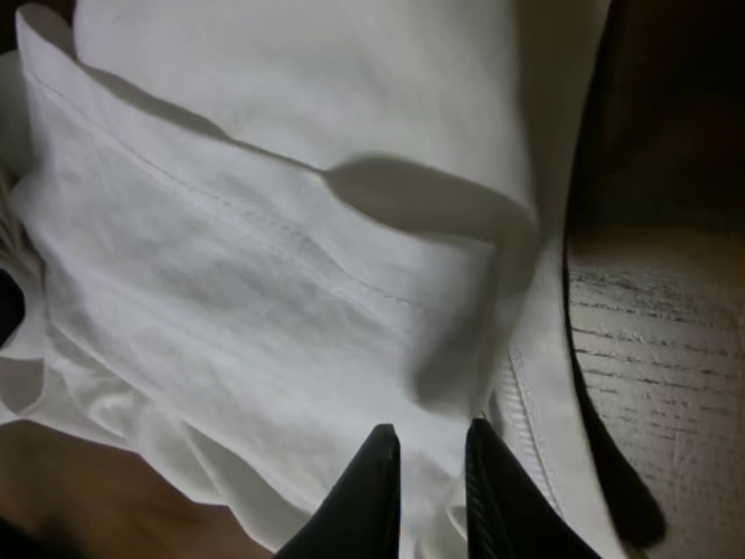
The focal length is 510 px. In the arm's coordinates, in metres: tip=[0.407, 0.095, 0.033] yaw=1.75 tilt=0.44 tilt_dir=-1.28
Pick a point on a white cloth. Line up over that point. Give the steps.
White cloth: at (289, 193)
Where the gripper would land: (487, 364)
Offset right in the image ≈ -0.056 m
Offset up in the image ≈ 0.034 m
Image right, in the arm's axes = (cos(yaw), sin(yaw)) = (cos(1.75), sin(1.75)) = (-0.178, 0.984)
Image up, in the arm's axes = (-sin(yaw), cos(yaw)) = (-0.984, -0.178)
Move = offset right × image right + offset up × image up = -0.056 × (-0.178, 0.984) + 0.034 × (-0.984, -0.178) = (-0.023, -0.061) m
Goal = tip + move = (0.407, 0.095) + (-0.023, -0.061) = (0.384, 0.034) m
Length of the move = √((-0.023)² + (-0.061)²) = 0.065 m
Lined up already (within 0.02 m)? 0.065 ≥ 0.02, so no
